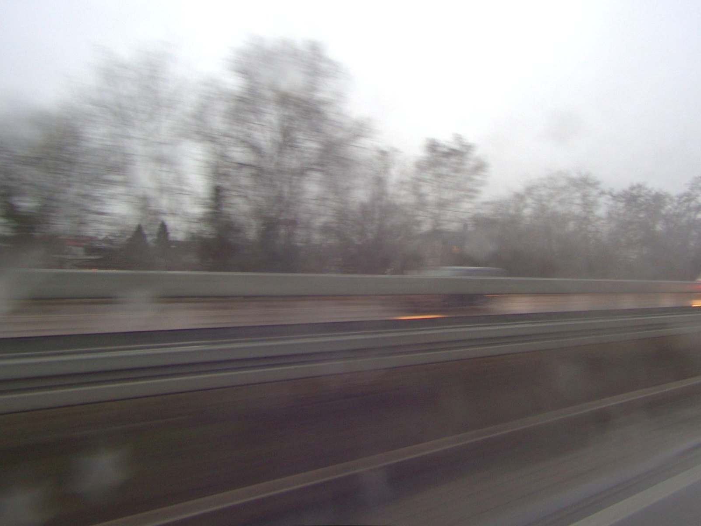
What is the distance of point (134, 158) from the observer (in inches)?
803

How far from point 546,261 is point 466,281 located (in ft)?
104

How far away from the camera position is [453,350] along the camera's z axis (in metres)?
4.40

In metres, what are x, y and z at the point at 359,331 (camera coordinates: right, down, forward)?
(0.09, 0.63, 4.14)

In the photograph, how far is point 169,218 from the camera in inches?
838

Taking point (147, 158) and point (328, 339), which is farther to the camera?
point (147, 158)

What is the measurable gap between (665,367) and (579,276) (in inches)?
69.2

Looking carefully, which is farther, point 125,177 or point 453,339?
point 125,177

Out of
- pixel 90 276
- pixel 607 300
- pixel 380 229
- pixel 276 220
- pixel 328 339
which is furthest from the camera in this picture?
pixel 380 229

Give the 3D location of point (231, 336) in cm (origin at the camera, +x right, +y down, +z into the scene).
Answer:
(-106, 64, 385)

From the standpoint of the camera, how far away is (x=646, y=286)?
6.99m

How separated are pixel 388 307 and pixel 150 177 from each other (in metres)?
19.5

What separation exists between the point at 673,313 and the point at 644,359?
0.91m

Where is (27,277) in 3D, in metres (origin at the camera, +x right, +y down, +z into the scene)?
(-10.24, 0.44, 13.57)

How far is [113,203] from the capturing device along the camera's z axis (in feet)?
67.9

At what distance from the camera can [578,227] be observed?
1357 inches

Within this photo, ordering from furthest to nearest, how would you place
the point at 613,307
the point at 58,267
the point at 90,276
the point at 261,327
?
1. the point at 58,267
2. the point at 90,276
3. the point at 613,307
4. the point at 261,327

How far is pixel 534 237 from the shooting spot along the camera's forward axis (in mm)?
32935

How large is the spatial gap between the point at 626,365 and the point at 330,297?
5.00m

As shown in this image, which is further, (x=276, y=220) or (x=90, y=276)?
(x=276, y=220)

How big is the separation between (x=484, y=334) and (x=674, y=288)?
511 centimetres

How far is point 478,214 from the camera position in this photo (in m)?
28.3

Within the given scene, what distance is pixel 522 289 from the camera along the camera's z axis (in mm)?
5250
